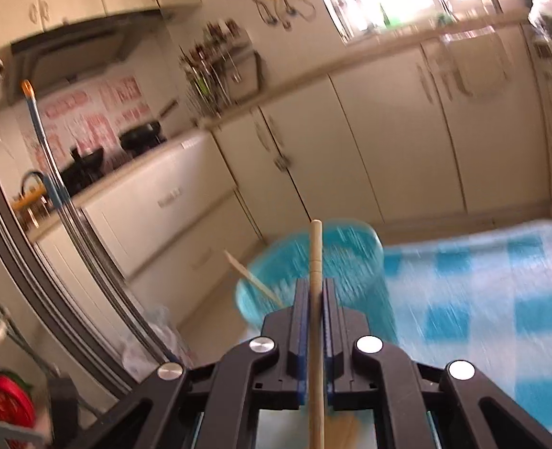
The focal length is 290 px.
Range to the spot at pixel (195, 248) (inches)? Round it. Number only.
54

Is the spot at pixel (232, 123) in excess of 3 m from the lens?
No.

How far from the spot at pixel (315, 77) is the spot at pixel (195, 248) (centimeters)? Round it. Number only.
92

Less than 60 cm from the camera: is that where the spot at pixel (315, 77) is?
No.

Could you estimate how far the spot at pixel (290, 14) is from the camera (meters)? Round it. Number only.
1.38

